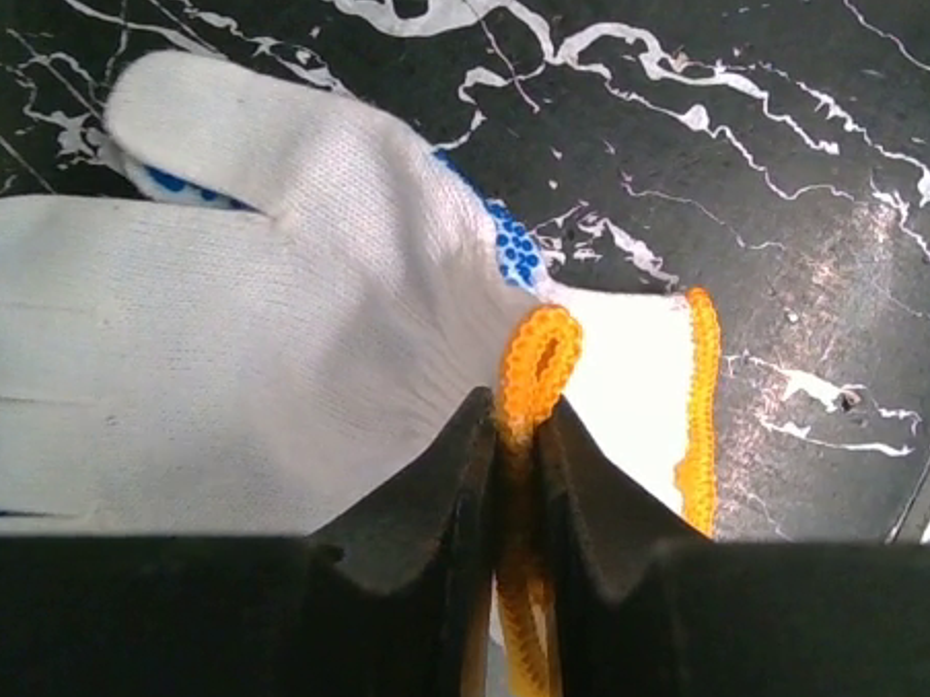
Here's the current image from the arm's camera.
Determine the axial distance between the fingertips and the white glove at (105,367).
around 3.1 centimetres
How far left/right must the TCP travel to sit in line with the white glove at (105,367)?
left 10.0 centimetres
